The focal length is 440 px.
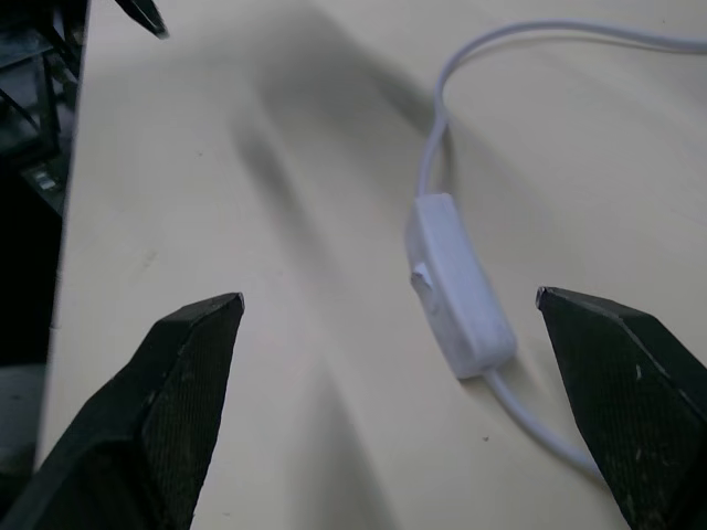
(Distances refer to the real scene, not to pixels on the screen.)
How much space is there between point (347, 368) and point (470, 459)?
0.048 meters

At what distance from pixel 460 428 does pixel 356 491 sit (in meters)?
0.037

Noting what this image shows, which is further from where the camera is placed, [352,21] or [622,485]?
[352,21]

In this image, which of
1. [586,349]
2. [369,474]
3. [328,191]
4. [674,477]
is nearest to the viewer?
[674,477]

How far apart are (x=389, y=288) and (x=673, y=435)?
0.361 feet

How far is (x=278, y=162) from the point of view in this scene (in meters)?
0.210

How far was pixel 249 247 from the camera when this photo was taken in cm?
18.4

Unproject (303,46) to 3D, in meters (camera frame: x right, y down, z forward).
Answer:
(-0.027, -0.130, 0.259)

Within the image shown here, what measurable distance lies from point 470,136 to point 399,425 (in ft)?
0.446

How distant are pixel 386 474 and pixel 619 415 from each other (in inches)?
3.02

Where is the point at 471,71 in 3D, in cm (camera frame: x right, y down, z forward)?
(6.6, -10.4, 23.2)

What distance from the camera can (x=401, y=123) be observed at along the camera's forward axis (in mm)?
215

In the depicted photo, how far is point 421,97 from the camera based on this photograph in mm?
224

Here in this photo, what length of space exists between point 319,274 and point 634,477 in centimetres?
12.2

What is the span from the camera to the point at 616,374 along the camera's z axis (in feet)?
0.241

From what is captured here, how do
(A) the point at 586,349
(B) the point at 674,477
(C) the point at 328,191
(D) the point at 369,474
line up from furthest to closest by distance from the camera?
(C) the point at 328,191, (D) the point at 369,474, (A) the point at 586,349, (B) the point at 674,477

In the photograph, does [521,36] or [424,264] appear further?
[521,36]

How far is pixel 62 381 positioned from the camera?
162 millimetres

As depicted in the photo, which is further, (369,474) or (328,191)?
(328,191)

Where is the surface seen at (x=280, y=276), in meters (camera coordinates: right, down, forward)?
(-0.027, 0.005, 0.174)

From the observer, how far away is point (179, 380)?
66 mm

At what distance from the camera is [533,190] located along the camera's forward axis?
0.594 ft

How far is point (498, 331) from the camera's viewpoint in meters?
0.126
